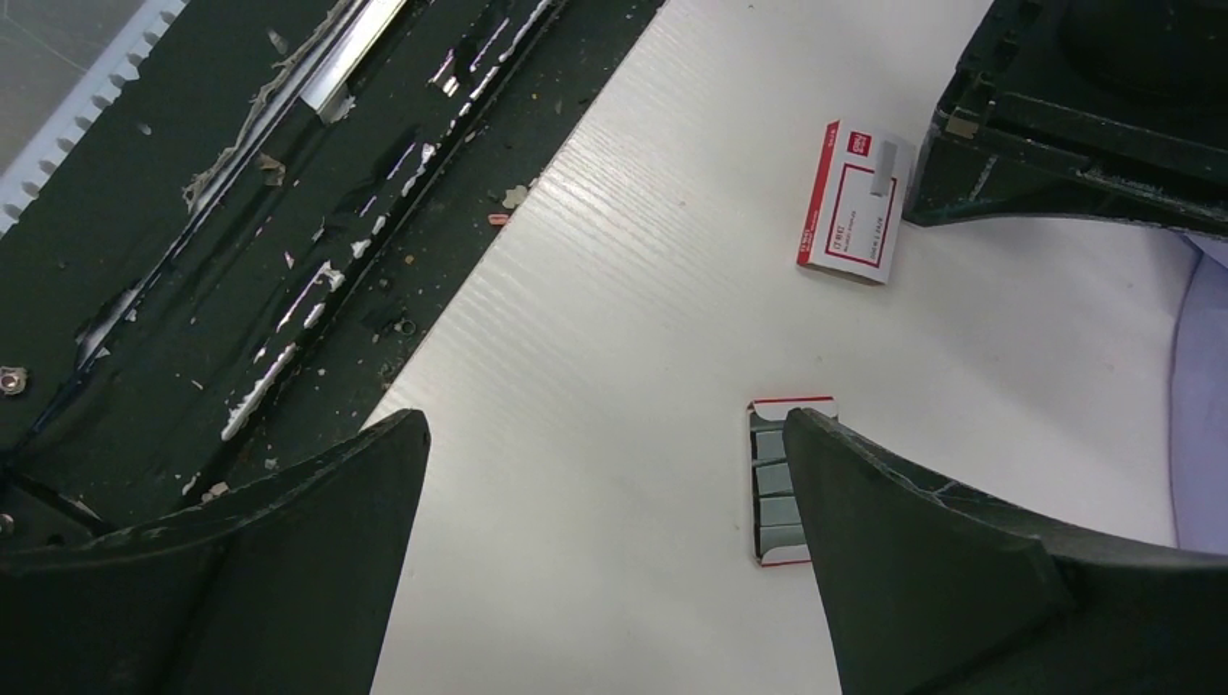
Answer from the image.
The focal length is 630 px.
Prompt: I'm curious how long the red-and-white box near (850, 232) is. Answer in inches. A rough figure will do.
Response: 3 in

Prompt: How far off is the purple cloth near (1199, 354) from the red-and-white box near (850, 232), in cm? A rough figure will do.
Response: 19 cm

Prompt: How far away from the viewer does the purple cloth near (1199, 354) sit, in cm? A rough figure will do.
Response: 30 cm

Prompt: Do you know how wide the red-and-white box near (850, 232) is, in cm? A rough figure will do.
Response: 4 cm

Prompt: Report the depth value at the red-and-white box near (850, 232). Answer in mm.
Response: 284 mm

